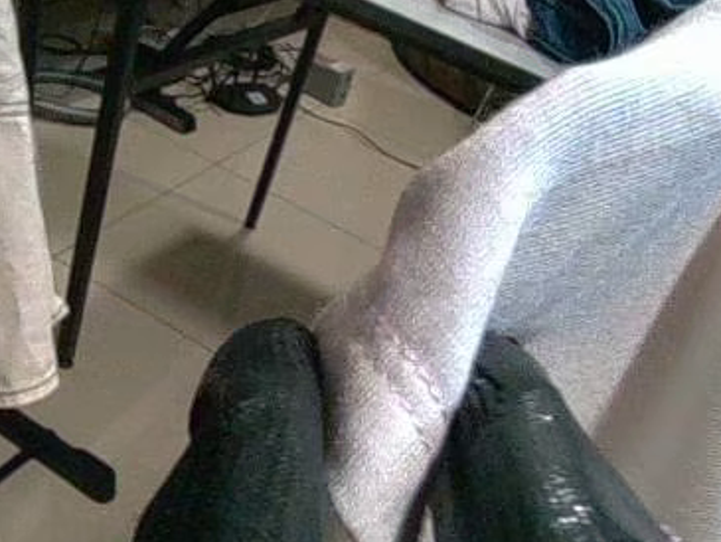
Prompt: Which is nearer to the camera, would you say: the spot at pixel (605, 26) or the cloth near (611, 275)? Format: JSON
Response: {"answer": "cloth near (611, 275)"}

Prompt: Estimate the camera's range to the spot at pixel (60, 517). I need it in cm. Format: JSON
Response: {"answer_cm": 97.8}

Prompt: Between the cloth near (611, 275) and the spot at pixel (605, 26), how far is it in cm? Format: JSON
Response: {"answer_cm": 68.8}

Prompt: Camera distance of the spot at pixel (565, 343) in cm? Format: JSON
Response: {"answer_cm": 11.2}

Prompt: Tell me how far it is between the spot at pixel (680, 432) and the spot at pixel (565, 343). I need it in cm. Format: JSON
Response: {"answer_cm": 2.5}

